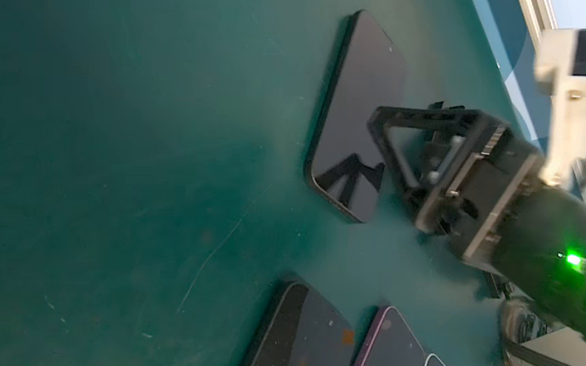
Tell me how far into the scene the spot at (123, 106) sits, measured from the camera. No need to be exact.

It's 22 cm away.

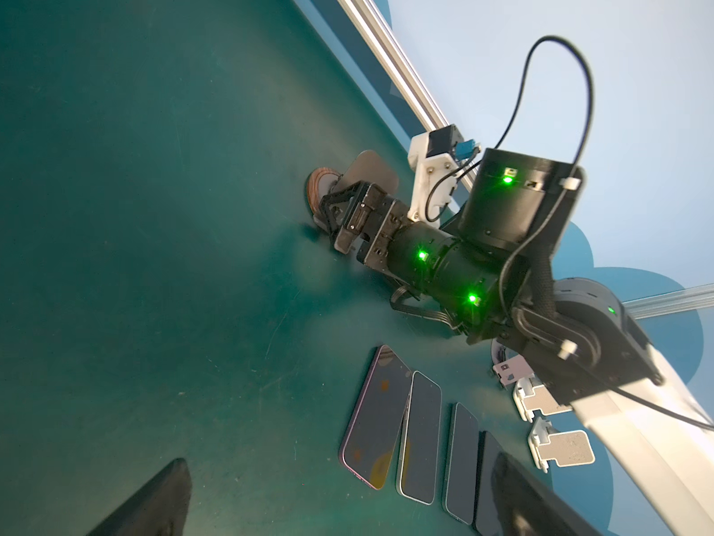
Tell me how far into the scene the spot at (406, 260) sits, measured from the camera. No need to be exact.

It's 27 cm away.

